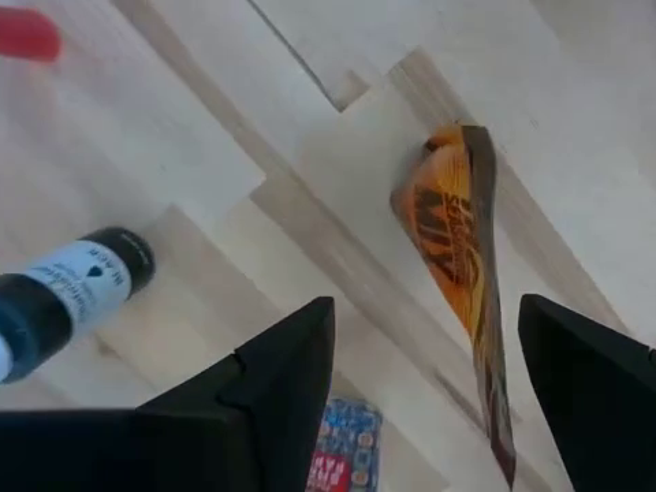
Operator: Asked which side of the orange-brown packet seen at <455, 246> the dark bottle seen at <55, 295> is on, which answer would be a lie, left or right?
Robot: right
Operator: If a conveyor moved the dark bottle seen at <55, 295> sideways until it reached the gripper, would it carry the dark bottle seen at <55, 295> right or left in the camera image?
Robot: right
